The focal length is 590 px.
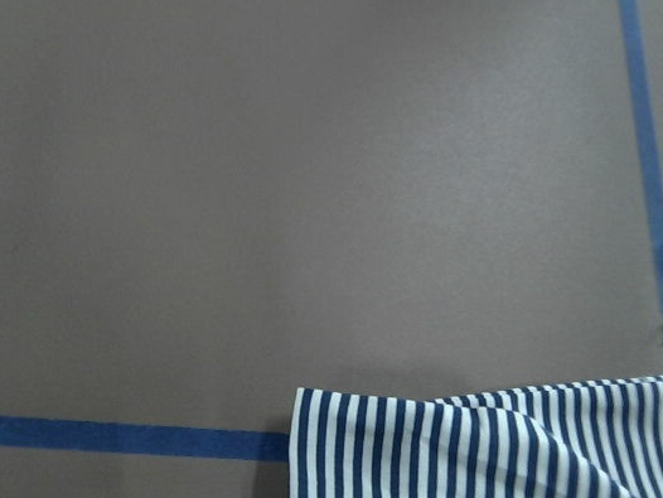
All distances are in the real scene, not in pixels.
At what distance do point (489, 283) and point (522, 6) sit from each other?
14.3cm

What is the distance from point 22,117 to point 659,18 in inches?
11.96

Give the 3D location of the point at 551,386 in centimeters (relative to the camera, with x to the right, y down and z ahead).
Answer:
(8.5, 5.3, 22.5)

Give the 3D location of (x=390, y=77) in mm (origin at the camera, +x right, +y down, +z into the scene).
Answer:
(26, -77, 267)

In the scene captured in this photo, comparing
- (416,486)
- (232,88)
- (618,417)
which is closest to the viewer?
(416,486)

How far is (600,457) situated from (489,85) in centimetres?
16.5

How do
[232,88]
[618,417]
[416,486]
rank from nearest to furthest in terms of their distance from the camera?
[416,486] → [618,417] → [232,88]

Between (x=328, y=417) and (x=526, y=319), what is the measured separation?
9.3cm

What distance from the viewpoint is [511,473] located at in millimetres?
203

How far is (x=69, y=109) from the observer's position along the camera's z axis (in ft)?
0.787

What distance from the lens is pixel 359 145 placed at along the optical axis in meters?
0.253

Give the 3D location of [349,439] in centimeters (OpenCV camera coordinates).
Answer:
(0.6, 6.6, 20.1)

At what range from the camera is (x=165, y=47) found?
255 millimetres

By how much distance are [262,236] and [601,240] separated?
146mm

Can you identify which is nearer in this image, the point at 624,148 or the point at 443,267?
the point at 443,267

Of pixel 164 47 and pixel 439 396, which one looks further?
pixel 164 47

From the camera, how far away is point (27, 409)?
20.2 centimetres

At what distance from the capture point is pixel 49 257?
0.220 meters

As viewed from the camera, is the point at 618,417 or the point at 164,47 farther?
the point at 164,47

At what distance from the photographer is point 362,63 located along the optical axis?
267mm

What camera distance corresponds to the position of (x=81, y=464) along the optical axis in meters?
0.199

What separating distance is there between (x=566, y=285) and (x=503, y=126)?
0.250 feet

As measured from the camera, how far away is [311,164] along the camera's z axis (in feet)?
0.811
